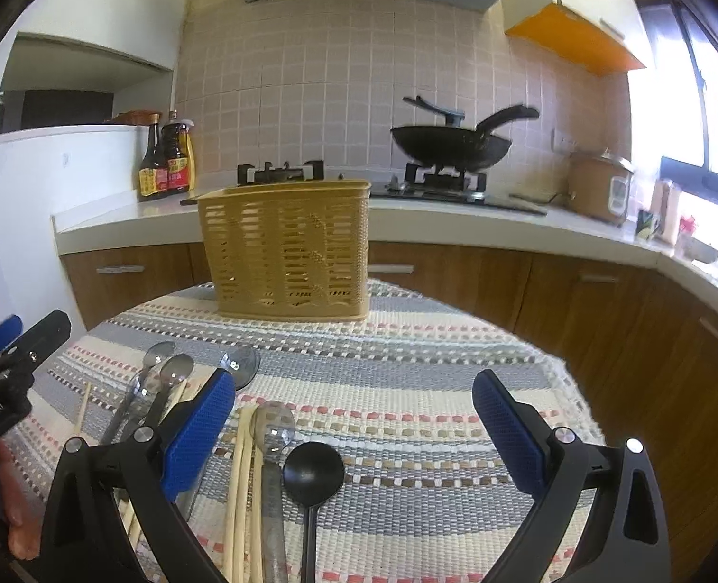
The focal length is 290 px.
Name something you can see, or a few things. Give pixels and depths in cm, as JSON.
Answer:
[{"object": "yellow basket", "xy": [289, 251], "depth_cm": 28.7}]

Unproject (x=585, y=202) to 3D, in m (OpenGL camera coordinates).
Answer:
(0.775, 0.306, -0.738)

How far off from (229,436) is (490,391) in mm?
181

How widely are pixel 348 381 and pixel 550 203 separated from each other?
3.604 ft

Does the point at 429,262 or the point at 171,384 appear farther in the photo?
the point at 429,262

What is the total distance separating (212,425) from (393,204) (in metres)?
0.398

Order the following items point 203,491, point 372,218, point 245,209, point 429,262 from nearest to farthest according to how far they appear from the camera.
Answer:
point 203,491, point 245,209, point 372,218, point 429,262

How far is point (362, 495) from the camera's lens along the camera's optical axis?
0.479ft

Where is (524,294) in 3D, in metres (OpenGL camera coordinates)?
(0.310, -0.004, -0.484)

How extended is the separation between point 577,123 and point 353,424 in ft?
4.477

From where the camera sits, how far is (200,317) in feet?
1.061

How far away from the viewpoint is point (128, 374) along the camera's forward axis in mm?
221

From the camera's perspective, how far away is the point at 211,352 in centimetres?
26.6

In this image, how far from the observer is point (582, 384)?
60.0 centimetres

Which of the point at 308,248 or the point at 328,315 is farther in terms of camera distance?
the point at 328,315

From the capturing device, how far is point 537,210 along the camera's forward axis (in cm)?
50.1

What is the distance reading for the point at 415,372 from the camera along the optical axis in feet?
0.813

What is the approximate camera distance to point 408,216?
0.400 m
